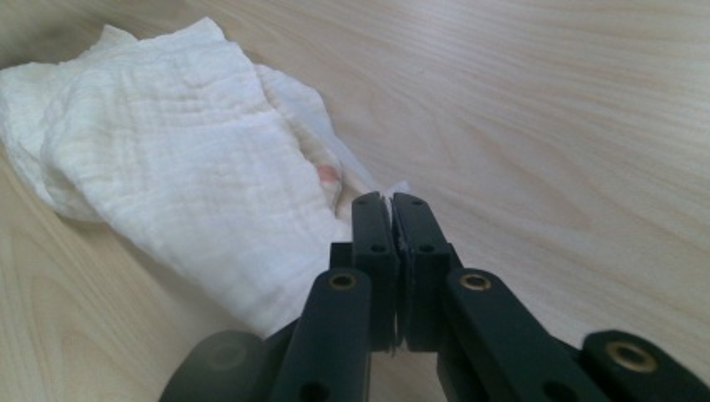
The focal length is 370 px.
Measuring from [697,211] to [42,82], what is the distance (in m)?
0.345

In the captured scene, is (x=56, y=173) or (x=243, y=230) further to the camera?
(x=56, y=173)

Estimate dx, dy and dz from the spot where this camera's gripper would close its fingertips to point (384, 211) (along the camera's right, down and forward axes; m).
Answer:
(-0.001, -0.004, -0.015)

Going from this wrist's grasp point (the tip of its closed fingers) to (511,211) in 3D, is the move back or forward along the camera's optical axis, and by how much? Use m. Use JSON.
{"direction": "forward", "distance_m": 0.035}

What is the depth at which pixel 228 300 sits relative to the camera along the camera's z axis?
0.124 metres

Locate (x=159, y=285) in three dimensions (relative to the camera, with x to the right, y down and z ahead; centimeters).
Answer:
(-8.7, 3.8, 16.3)

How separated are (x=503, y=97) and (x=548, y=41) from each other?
4.8cm

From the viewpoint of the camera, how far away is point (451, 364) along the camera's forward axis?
0.228 feet

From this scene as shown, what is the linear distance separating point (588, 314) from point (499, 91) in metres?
0.110

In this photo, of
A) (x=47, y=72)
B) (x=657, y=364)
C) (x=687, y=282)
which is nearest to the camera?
(x=657, y=364)

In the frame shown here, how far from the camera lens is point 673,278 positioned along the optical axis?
0.122m

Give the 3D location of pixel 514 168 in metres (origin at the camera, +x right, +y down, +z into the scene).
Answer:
(0.069, -0.014, 0.157)

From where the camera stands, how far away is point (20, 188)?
0.221 meters

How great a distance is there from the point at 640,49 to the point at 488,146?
0.093 m

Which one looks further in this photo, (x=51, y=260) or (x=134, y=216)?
(x=51, y=260)

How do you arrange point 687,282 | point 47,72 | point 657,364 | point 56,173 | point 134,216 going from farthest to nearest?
1. point 47,72
2. point 56,173
3. point 134,216
4. point 687,282
5. point 657,364

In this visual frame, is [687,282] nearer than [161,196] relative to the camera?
Yes

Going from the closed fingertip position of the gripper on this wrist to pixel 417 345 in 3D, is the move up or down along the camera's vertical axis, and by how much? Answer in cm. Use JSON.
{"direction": "down", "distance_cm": 2.5}

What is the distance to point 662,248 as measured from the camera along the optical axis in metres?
0.128

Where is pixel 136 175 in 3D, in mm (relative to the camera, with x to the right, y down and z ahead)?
(-99, -12, 165)

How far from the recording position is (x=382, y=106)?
0.192 metres

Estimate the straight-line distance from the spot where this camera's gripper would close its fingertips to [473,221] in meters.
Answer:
0.053

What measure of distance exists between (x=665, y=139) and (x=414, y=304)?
0.145 meters

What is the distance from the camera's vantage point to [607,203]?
141 millimetres

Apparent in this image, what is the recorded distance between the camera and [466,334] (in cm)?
6.0

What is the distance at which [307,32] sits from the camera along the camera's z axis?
0.242 meters

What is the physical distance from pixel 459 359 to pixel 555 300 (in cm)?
7.8
